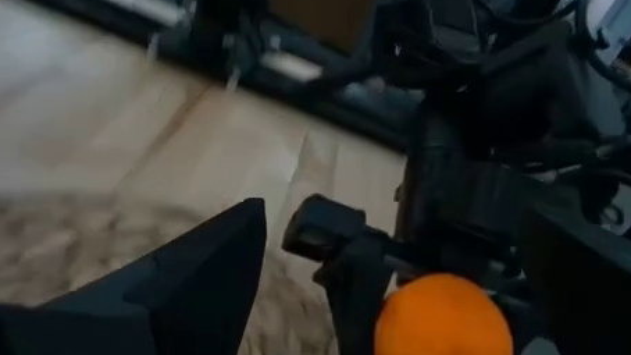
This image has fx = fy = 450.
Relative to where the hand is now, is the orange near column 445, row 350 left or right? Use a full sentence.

To grasp the orange near column 445, row 350, the jaws have to slide right.

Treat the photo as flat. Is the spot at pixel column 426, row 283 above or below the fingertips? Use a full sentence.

In the photo, the spot at pixel column 426, row 283 is below the fingertips.

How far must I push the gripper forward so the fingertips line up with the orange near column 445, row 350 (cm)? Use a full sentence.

The approach-axis offset between the TCP and the orange near column 445, row 350 is 6.0 cm.

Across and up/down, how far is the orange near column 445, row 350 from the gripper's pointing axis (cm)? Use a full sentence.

In the gripper's own frame, pointing the fingers straight at the orange near column 445, row 350 calls for a shift of 2.9 cm right and 9.8 cm down.

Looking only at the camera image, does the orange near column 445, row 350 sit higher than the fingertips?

No.

